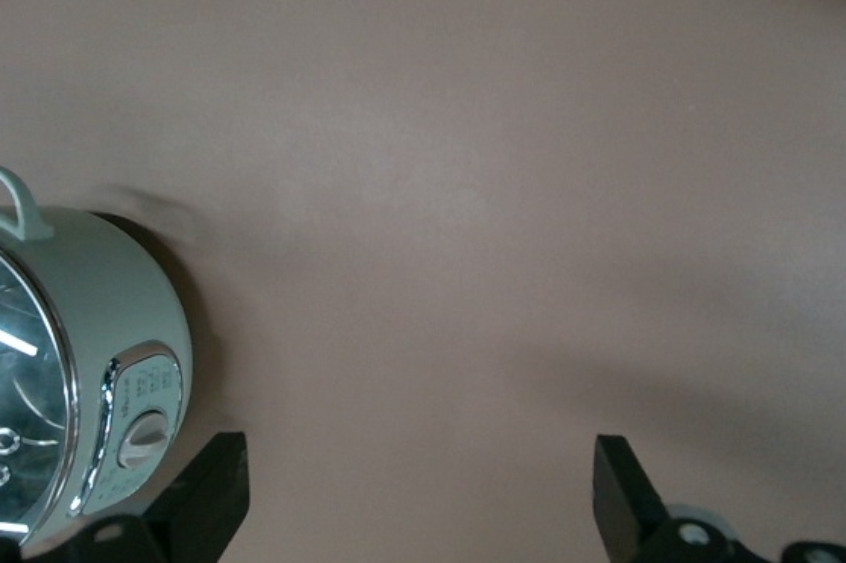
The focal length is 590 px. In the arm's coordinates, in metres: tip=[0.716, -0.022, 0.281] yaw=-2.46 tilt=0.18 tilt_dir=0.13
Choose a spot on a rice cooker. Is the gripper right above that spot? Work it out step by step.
Rice cooker: pixel (79, 354)
Spot straight below the gripper: (502, 325)
Gap right in the image ≈ -0.254 m
Gap up in the image ≈ -0.002 m
Image right, in the arm's axes = (cos(yaw), sin(yaw)) = (cos(-2.46), sin(-2.46)) = (-0.777, -0.630)
Image up, in the arm's axes = (-sin(yaw), cos(yaw)) = (0.630, -0.777)
Move = gap right × image right + gap up × image up = -0.254 × (-0.777, -0.630) + (-0.002) × (0.630, -0.777) = (0.196, 0.162) m
Target = tip + move = (0.716, -0.022) + (0.196, 0.162) = (0.912, 0.140) m
Distance to move = √(0.196² + 0.162²) = 0.254 m
Lined up (within 0.02 m)? 0.254 ≥ 0.02, so no
